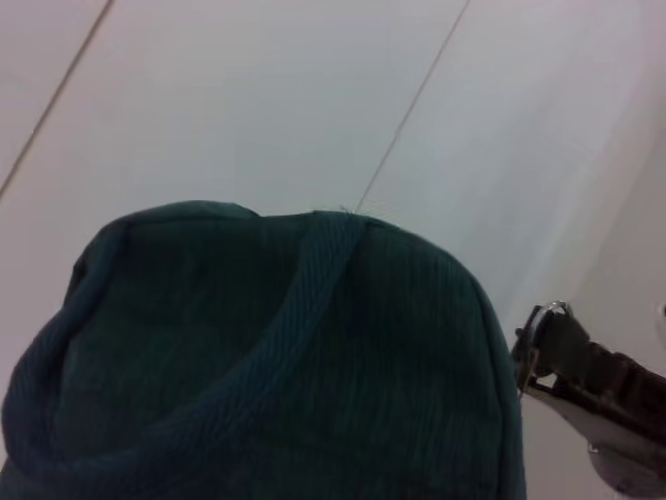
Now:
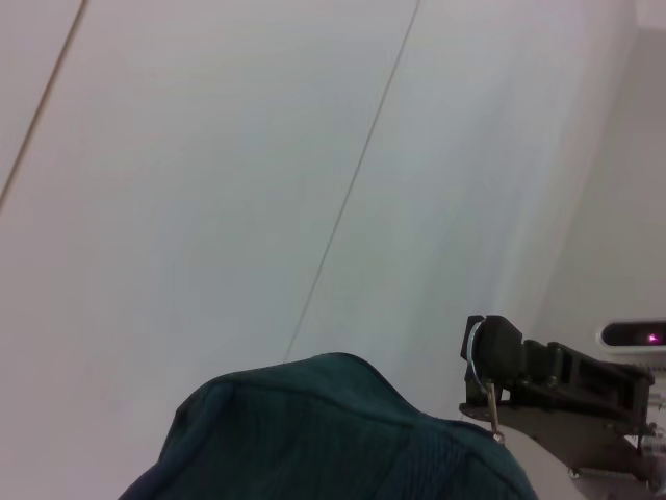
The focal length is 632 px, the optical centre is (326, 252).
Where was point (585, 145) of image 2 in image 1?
[632, 151]
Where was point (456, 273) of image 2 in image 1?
[484, 256]
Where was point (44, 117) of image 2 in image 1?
[108, 20]
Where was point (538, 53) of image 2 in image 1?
[594, 46]
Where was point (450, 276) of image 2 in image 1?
[478, 258]
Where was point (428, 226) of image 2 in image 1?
[462, 203]
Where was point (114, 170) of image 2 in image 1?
[167, 85]
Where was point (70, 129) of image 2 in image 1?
[130, 37]
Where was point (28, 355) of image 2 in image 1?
[67, 249]
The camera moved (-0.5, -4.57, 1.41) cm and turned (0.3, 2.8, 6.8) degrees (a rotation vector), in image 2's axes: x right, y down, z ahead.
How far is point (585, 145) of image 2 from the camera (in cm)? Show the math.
In image 1: (632, 151)
Lens distortion: small
Corrected for the turn = (632, 151) rotated by (-0.3, -2.8, -6.8) degrees = (581, 124)
Disparity in y = 124 − 145 = -21 px
Pixels from centre = 124 − 252 = -128 px
Depth = (focal length × move down − pixels from centre × move ahead) / disparity = (632 × (-4.57) − (-128) × 1.41) / (-21) = (-2888.24 − (-180.48)) / (-21) = -2707.76 / (-21) = 128.9 cm
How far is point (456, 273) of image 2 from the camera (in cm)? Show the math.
In image 1: (484, 256)
Lens distortion: small
Corrected for the turn = (484, 256) rotated by (-0.3, -2.8, -6.8) degrees = (451, 243)
Disparity in y = 243 − 273 = -30 px
Pixels from centre = 243 − 252 = -9 px
Depth = (focal length × move down − pixels from centre × move ahead) / disparity = (632 × (-4.57) − (-9) × 1.41) / (-30) = (-2888.24 − (-12.69)) / (-30) = -2875.55 / (-30) = 95.9 cm
